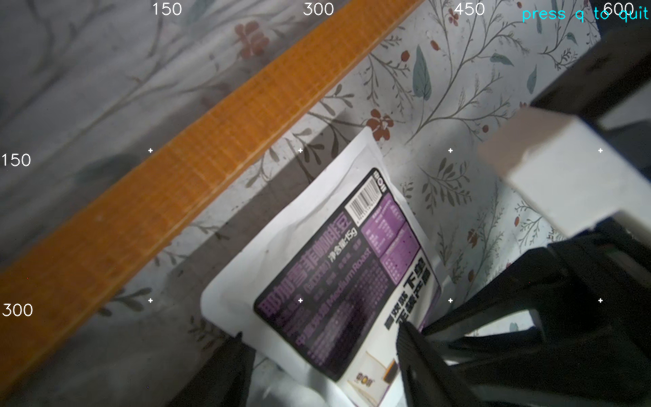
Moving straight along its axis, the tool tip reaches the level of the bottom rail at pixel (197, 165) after 0.2 inches.
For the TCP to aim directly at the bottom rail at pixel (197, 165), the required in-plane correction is 1.6 inches left and 2.6 inches up.
